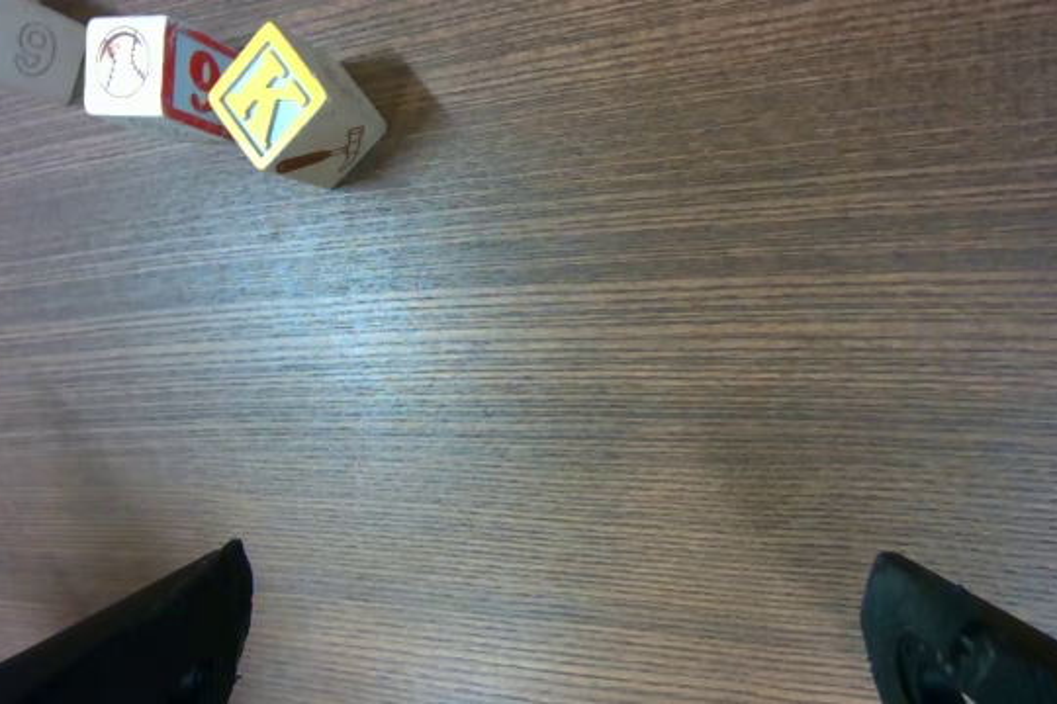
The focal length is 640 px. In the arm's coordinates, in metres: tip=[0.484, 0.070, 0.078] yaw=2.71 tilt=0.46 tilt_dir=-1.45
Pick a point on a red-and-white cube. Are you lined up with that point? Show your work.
Red-and-white cube: pixel (157, 61)
Where the gripper would land: (637, 463)
Error right in the image ≈ -0.139 m
Error up in the image ≈ 0.115 m
Image right, in the arm's axes = (cos(yaw), sin(yaw)) = (cos(2.71), sin(2.71)) = (-0.908, 0.418)
Image up, in the arm's axes = (-sin(yaw), cos(yaw)) = (-0.418, -0.908)
Move = error right × image right + error up × image up = -0.139 × (-0.908, 0.418) + 0.115 × (-0.418, -0.908) = (0.078, -0.163) m
Target = tip + move = (0.484, 0.070) + (0.078, -0.163) = (0.562, -0.093) m
Length of the move = √(0.078² + (-0.163)²) = 0.181 m
Lined up (within 0.02 m)? 0.181 ≥ 0.02, so no
